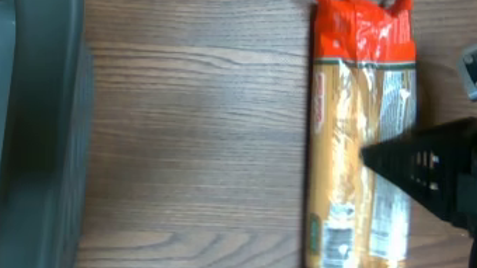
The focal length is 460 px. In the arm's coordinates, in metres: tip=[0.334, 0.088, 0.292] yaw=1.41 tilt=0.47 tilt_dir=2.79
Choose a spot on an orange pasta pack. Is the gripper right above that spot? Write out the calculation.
Orange pasta pack: pixel (365, 48)
Where the gripper would land: (187, 123)
Offset right in the picture ≈ 0.144 m
Offset up in the picture ≈ 0.064 m
Picture right, in the arm's axes = (cos(yaw), sin(yaw)) = (cos(1.41), sin(1.41)) = (0.160, 0.987)
Picture up, in the arm's axes = (-sin(yaw), cos(yaw)) = (-0.987, 0.160)
Move = offset right · picture right + offset up · picture up = 0.144 · (0.160, 0.987) + 0.064 · (-0.987, 0.160) = (-0.040, 0.152) m
Goal = tip + move = (0.334, 0.088) + (-0.040, 0.152) = (0.294, 0.240) m
Distance to move = √((-0.040)² + 0.152²) = 0.157 m
Lined up (within 0.02 m)? 0.157 ≥ 0.02, so no
